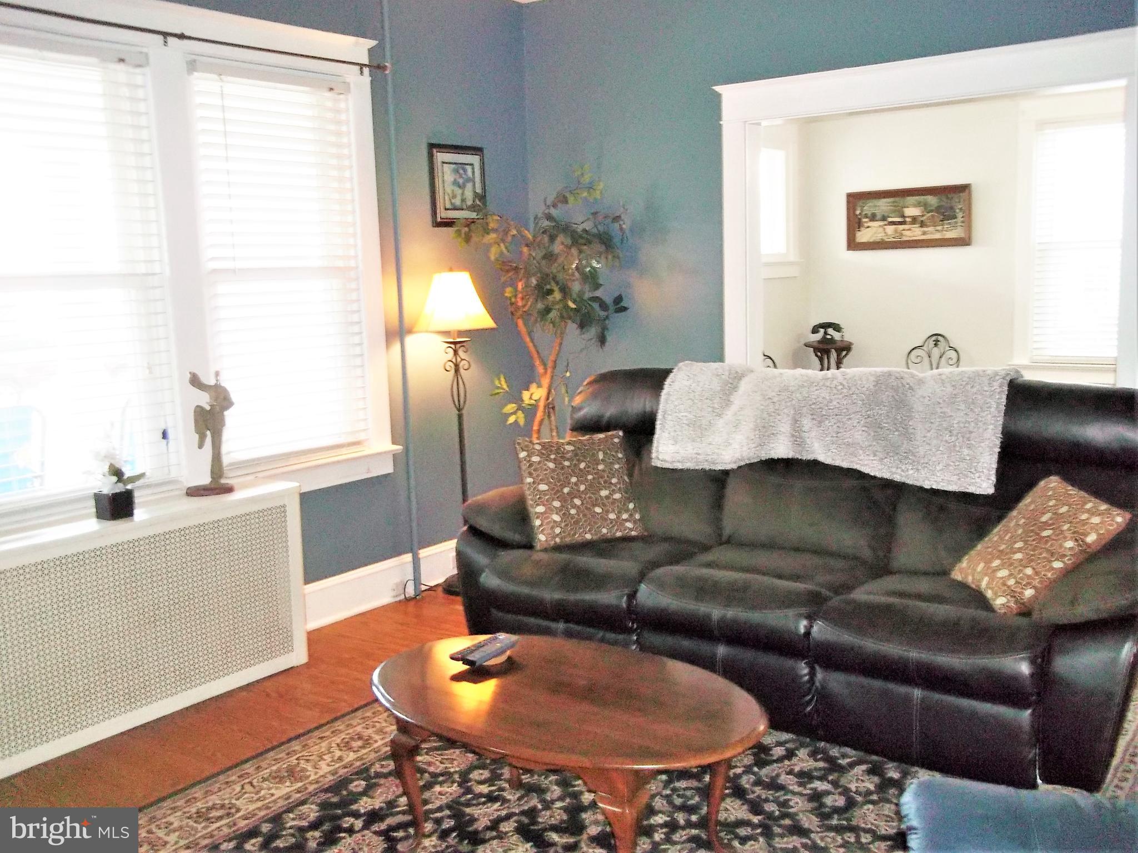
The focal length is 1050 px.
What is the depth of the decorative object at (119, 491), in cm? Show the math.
Endpoints: (117, 464), (100, 520)
Real size ≈ 19.3 cm
Apparent size = √((117 - 100)² + (520 - 464)²) = 59 px
Distance = focal length · real size / apparent size = 1050 · 19.3 / 59 = 343.5 cm
